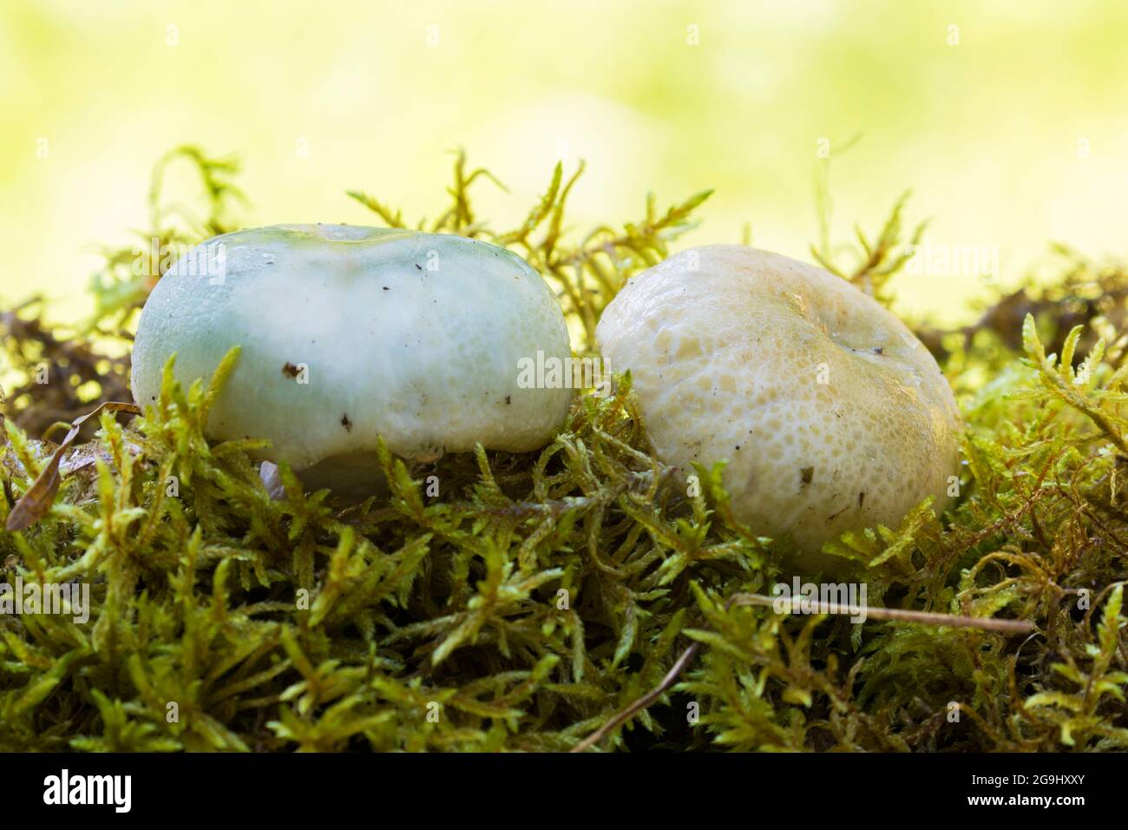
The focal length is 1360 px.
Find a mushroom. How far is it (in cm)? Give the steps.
Location: (359, 344)
Endpoints: (139, 326), (568, 357)
Size in the image = √((568 - 139)² + (357 - 326)²) = 430 px
Actual size ≈ 6.5 cm
Depth = focal length · actual size / size in the image = 1360 · 6.5 / 430 = 20.6 cm
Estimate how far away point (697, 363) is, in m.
0.225
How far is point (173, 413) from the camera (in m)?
0.201
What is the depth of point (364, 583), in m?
0.202
